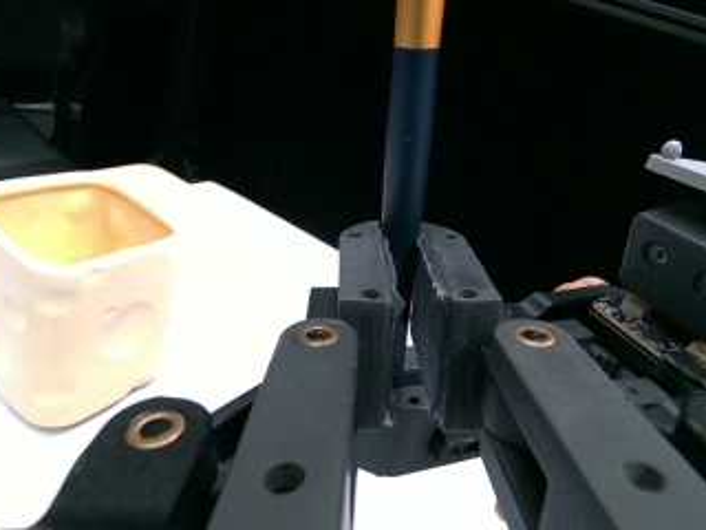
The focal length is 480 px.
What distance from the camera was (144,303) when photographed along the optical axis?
0.823 feet

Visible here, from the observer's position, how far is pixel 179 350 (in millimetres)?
337

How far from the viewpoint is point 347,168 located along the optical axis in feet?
3.170

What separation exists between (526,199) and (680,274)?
63.6 cm

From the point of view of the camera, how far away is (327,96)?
3.167 ft

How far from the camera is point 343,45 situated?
917mm

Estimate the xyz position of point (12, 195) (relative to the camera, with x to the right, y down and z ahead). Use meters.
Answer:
(-0.172, -0.035, 0.245)

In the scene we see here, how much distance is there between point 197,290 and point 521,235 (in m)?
0.542

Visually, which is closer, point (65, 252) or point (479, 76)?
point (65, 252)

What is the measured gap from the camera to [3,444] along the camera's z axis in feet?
0.806

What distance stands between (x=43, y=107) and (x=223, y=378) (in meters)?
1.386

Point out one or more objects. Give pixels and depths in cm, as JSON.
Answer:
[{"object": "stick", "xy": [411, 133], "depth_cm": 9.9}, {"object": "cup", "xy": [65, 299], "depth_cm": 21.1}]

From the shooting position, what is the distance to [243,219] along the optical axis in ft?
1.728

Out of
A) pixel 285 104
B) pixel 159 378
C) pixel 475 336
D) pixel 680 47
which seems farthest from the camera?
pixel 285 104

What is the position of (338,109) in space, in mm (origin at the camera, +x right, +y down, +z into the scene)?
(-28, -310, 955)

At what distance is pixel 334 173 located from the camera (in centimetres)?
99.0

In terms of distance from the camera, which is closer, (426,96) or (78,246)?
(426,96)

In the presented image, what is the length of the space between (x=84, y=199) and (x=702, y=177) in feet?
0.965
